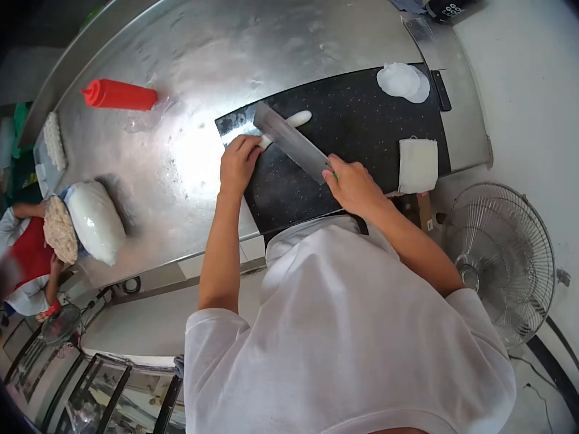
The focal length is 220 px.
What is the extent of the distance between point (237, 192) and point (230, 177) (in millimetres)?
33

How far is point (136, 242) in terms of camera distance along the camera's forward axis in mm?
601

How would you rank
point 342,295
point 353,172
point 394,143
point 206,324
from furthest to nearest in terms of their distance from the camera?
point 394,143 > point 353,172 > point 206,324 > point 342,295

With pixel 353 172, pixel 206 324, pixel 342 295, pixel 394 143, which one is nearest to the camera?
pixel 342 295

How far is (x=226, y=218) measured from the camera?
16.98 inches

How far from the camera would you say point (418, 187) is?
0.499 meters

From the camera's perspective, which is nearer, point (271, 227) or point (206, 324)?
point (206, 324)

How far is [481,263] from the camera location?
38.5 cm

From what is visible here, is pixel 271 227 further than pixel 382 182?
Yes

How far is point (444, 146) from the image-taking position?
46.4 cm

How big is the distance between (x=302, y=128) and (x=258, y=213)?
0.229 meters

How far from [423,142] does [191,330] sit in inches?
24.61

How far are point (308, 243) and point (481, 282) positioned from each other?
46.9 cm

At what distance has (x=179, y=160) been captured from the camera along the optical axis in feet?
1.711

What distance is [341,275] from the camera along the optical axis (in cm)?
29.7

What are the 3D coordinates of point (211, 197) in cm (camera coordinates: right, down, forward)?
(-20.7, -5.1, 56.2)

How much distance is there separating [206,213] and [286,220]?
0.735 feet

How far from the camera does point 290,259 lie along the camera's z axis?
434 mm

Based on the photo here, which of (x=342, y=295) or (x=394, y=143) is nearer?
(x=342, y=295)

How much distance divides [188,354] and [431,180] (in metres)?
0.644

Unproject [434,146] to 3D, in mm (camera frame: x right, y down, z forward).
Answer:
(365, -185, 459)

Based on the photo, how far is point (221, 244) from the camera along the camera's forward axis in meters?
0.410

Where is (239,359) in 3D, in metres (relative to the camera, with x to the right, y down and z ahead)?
(-0.059, 0.159, 0.208)
